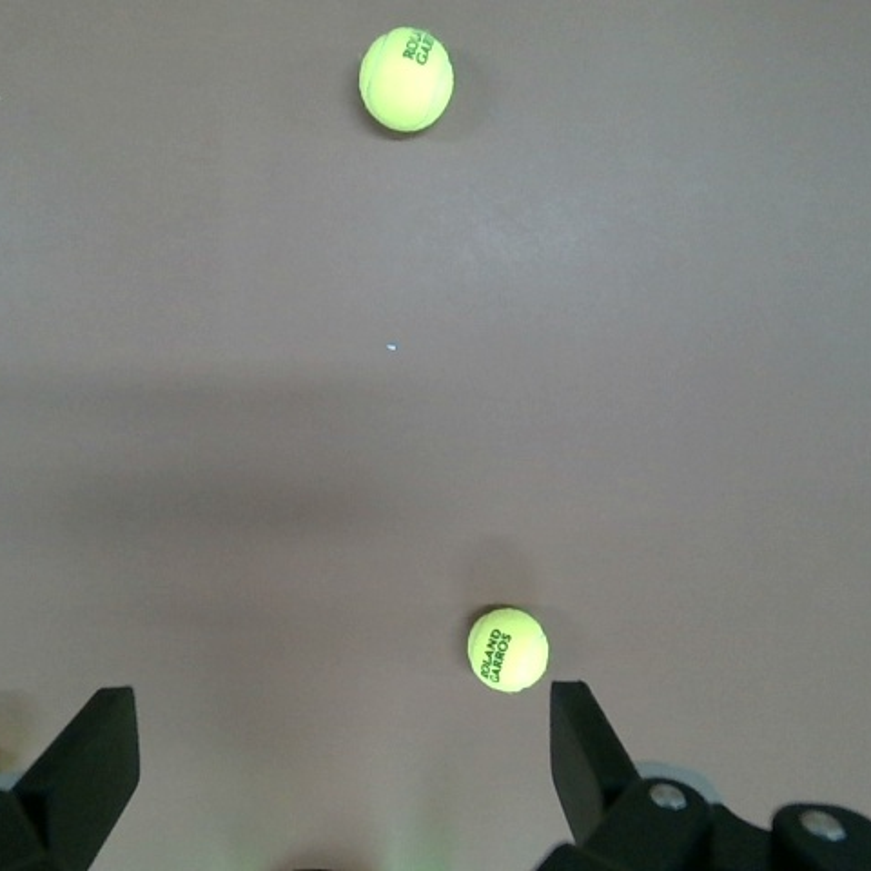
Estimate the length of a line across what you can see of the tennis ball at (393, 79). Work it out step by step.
True size ≈ 6.6 cm
Edges: (360, 79), (452, 79)
Size in pixels = 452 - 360 = 92 px
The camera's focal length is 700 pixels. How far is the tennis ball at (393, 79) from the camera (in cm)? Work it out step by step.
Distance from the camera = focal length * true size / size in pixels = 700 * 6.6 / 92 = 50.2 cm
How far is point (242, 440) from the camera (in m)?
0.600
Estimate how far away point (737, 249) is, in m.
0.566
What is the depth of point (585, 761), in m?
0.122
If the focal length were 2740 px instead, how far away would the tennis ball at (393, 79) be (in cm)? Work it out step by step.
Distance from the camera = focal length * true size / size in pixels = 2740 * 6.6 / 92 = 196.6 cm
